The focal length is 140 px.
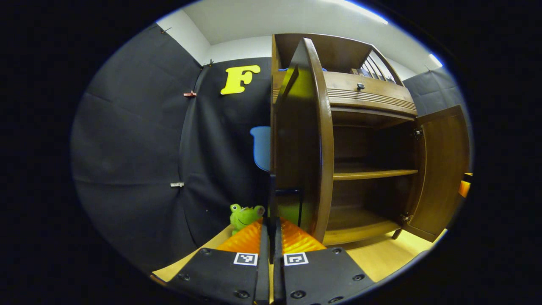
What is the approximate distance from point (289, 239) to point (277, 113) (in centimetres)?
33.7

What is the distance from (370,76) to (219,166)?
1184 mm

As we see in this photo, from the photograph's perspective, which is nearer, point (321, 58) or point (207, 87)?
point (321, 58)

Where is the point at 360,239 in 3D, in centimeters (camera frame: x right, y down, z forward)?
(33.7, 36.7, 32.7)

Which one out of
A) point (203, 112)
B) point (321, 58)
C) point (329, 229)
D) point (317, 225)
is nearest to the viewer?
point (317, 225)

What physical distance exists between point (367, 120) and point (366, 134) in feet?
0.860

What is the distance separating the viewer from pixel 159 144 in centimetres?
58.8

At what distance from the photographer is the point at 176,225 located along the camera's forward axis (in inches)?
24.41

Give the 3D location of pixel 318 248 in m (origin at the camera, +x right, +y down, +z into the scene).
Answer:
(0.033, 0.074, 0.068)

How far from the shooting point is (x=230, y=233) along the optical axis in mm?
512

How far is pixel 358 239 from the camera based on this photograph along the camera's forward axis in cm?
33.1

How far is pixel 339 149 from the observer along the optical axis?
27.73 inches

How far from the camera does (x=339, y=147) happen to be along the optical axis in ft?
2.310

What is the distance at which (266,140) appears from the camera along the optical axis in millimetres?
826

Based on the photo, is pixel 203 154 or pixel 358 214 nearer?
pixel 358 214

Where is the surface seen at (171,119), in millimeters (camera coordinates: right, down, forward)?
(-632, -251, 665)

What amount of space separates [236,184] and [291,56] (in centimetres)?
103.4

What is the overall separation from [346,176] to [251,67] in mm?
1103

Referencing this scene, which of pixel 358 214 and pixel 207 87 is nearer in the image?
pixel 358 214

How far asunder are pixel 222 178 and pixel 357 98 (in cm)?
90.3

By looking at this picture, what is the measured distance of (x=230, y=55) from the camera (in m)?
0.932

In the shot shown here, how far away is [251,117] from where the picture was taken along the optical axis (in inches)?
34.21

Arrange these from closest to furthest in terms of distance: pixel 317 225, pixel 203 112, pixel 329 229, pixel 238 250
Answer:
pixel 238 250
pixel 317 225
pixel 329 229
pixel 203 112
